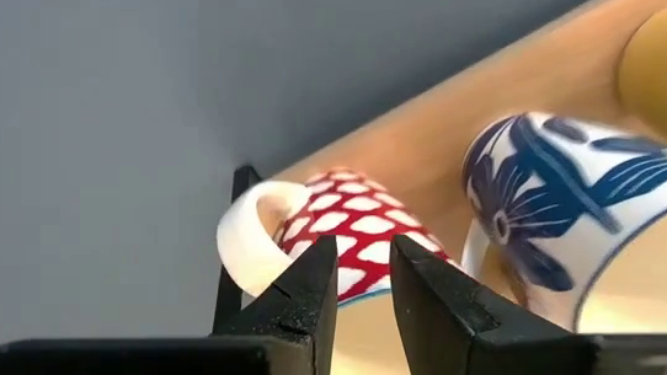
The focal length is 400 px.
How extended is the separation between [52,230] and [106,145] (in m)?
0.069

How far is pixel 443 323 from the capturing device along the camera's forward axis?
0.222ft

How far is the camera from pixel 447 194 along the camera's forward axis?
0.237 m

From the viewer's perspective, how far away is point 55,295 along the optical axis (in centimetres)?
26.8

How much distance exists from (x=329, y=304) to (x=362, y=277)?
0.051 metres

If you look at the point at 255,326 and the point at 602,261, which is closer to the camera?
the point at 255,326

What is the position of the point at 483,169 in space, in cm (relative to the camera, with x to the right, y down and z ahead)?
(7.6, -0.9, 20.6)

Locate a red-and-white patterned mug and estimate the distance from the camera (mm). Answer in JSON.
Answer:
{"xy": [355, 229], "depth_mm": 155}

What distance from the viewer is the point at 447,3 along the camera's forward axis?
0.233 meters

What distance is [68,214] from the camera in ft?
0.807

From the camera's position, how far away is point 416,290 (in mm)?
80

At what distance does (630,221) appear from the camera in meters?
0.132

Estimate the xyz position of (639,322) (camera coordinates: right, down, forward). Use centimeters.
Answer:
(11.8, 5.2, 15.3)

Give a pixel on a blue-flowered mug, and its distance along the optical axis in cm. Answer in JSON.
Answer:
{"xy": [558, 203], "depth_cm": 15.4}

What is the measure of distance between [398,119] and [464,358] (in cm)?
16.5

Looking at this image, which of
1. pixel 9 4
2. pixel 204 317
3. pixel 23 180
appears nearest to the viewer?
pixel 9 4

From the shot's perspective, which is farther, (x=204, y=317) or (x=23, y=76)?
(x=204, y=317)

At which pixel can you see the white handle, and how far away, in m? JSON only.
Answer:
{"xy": [244, 232], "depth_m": 0.143}

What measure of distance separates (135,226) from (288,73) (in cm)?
13.8

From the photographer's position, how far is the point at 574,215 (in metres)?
0.146
